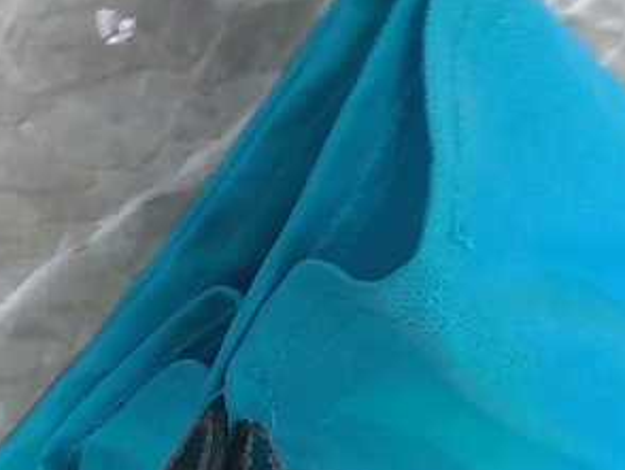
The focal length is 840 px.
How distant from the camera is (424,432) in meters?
0.205

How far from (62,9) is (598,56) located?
121mm

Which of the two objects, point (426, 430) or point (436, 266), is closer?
point (436, 266)

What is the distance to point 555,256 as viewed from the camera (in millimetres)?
197

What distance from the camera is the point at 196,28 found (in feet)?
0.553

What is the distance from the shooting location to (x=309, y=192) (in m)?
0.174

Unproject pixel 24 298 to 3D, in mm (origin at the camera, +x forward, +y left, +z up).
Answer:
(171, 60, -13)

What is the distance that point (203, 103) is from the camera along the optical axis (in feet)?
0.569

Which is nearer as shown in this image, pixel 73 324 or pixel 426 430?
pixel 73 324

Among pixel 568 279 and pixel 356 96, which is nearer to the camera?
pixel 356 96

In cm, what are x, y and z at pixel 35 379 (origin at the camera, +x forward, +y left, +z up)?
(17.7, 6.1, -3.2)

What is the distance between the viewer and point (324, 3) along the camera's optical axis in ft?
0.579

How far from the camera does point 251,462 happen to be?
0.116 metres

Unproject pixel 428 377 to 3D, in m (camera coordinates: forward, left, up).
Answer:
(0.199, -0.028, -0.034)

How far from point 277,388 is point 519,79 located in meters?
0.084

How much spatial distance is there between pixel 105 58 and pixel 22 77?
16 millimetres

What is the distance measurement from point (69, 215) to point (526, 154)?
9.8 cm

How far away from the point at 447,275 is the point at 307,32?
0.196ft

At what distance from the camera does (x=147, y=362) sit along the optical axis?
0.573 ft

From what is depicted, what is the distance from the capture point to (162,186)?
175 mm
